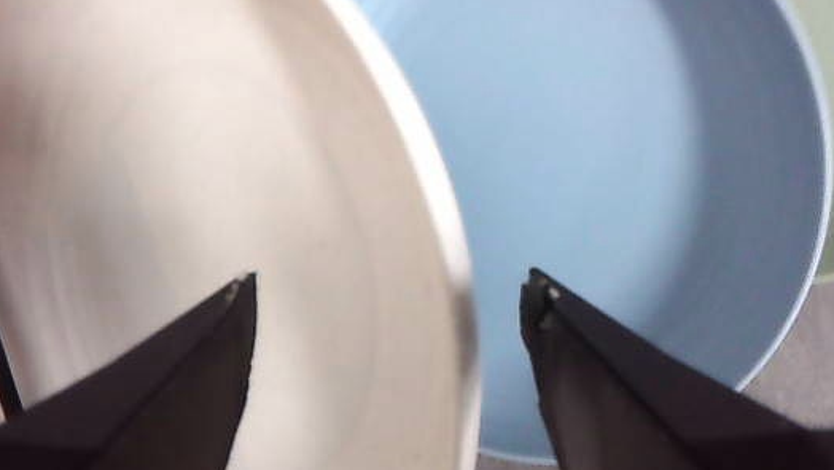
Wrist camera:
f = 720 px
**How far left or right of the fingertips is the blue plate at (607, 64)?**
Right 7.2 cm.

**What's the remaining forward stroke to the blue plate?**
12.2 cm.

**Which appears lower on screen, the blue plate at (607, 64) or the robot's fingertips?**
The robot's fingertips.

